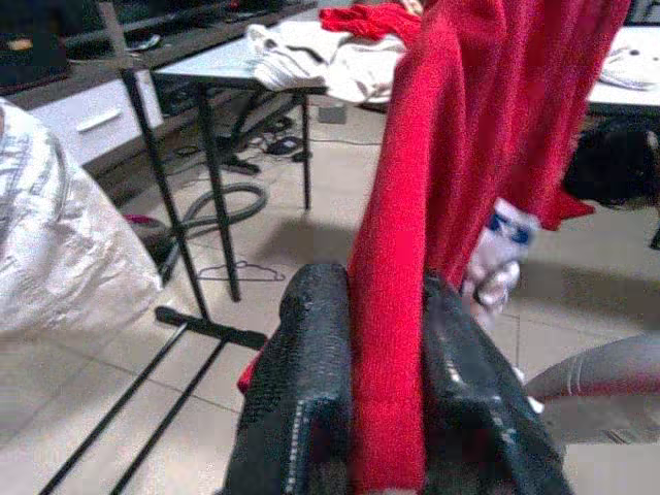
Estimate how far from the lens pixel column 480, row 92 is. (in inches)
about 3.8 inches
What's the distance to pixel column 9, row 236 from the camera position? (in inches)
about 21.8 inches
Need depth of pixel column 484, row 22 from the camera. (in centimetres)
about 9.1 centimetres
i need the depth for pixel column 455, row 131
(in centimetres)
about 9.0 centimetres
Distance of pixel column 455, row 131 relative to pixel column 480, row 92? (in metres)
about 0.015 metres
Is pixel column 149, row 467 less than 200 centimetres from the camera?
yes
